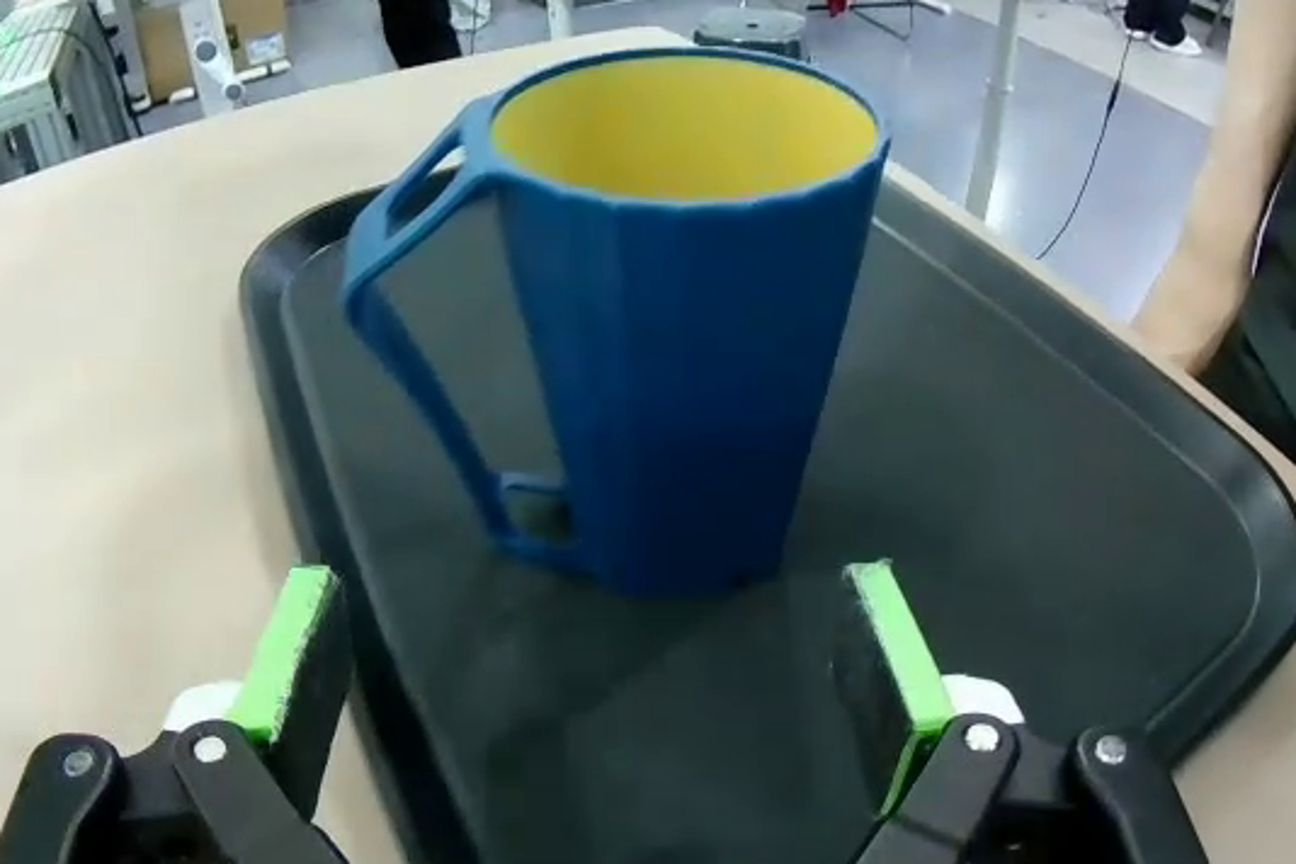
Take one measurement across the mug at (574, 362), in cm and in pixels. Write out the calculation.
Physical size ≈ 13.2 cm
Endpoints: (521, 557), (661, 50)
Size in the image = √((661 − 521)² + (557 − 50)²) = 526 px
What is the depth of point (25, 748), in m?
0.177
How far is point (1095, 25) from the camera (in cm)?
336.9
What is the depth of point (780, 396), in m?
0.177
